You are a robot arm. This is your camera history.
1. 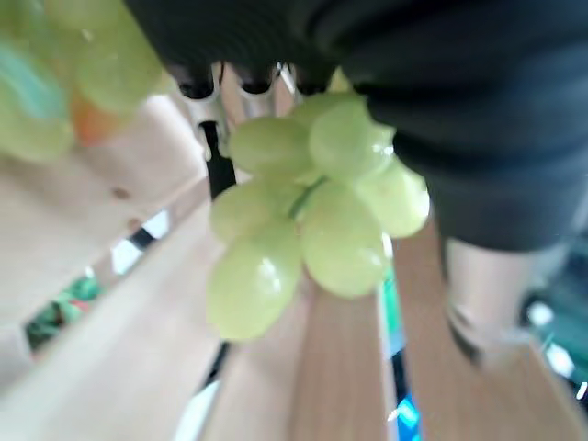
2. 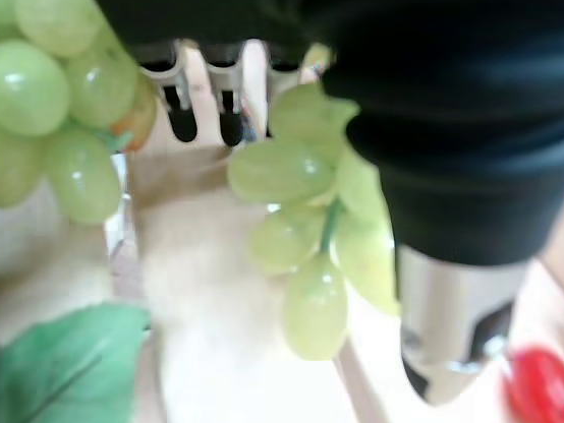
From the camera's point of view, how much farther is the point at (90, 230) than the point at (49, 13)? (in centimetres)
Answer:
~5.4 cm
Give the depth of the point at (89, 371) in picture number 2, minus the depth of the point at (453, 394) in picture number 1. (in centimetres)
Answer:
2.1 cm
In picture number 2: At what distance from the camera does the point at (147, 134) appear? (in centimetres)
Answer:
~15.4 cm
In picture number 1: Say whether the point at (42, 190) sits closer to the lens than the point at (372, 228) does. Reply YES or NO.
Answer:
NO
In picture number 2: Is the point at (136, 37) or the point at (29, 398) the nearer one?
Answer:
the point at (136, 37)
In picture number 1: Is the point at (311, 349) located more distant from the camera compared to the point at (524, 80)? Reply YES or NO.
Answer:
YES
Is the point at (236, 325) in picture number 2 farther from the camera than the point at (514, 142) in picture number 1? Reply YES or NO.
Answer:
YES
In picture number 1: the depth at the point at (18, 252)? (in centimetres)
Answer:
~12.6 cm
